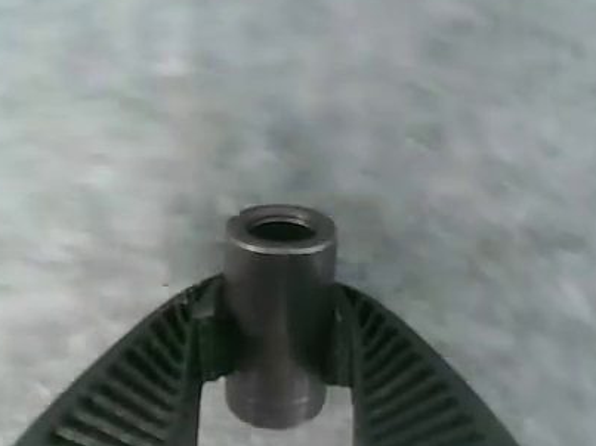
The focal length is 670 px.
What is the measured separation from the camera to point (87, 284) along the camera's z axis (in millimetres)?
131

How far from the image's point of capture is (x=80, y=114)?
0.412 ft

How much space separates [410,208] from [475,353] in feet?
0.104

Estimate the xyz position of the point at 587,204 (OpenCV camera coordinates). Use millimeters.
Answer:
(55, -4, 128)

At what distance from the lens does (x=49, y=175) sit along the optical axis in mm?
128

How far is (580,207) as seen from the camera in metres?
0.128

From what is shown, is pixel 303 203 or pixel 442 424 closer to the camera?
pixel 442 424

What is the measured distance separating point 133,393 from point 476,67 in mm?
82

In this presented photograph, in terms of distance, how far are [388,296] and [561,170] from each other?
0.041 metres

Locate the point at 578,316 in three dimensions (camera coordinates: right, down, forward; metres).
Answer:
(0.055, 0.018, 0.131)

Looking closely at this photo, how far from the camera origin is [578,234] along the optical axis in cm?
12.9

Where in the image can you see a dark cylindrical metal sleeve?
(278, 282)

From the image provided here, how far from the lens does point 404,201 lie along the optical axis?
0.419ft

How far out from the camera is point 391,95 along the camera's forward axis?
12.4cm

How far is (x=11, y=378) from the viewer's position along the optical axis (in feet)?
0.440

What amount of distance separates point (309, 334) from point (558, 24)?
73 millimetres

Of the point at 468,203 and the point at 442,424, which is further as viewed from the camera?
the point at 468,203
